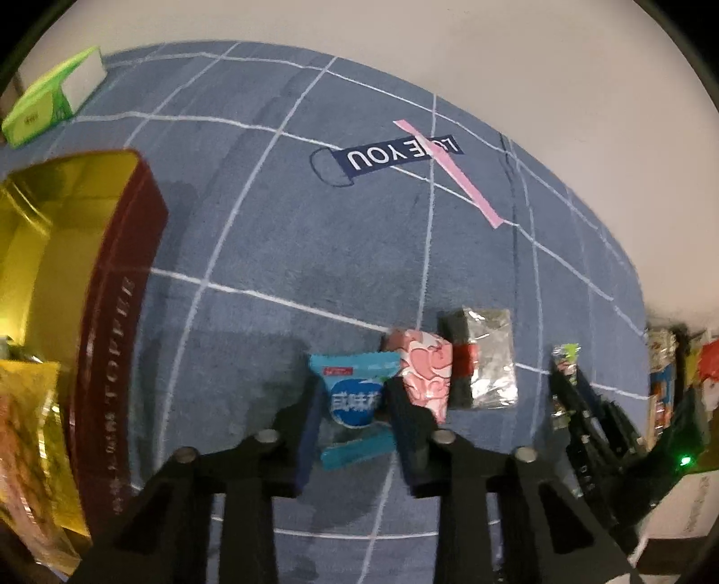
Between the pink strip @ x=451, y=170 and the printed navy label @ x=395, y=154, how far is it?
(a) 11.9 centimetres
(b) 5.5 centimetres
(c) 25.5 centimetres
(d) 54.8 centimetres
(b)
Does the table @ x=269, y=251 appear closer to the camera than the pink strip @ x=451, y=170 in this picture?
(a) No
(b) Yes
(b)
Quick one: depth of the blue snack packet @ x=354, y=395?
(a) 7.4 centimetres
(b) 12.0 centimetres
(b)
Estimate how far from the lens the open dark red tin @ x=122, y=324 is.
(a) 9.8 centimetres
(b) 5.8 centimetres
(a)
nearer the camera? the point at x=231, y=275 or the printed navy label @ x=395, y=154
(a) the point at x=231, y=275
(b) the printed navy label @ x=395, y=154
(a)
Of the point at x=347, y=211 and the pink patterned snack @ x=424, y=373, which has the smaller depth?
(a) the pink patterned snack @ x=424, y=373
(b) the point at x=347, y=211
(a)
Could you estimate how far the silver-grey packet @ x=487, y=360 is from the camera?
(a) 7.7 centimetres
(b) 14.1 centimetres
(b)
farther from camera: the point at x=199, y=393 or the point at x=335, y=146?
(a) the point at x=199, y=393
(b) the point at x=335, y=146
(b)
